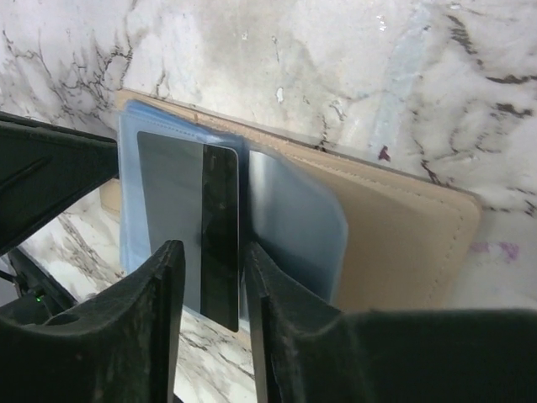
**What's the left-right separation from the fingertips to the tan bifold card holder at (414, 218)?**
Right: 6.0 centimetres

